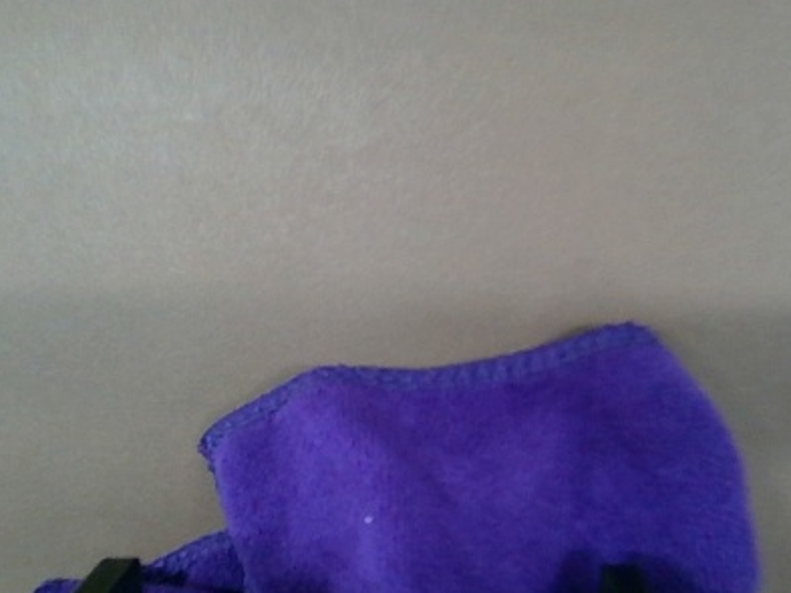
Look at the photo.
pixel of the scale ... No scale in view
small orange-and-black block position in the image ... Not visible
pixel of the fabric ... column 488, row 505
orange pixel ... Not visible
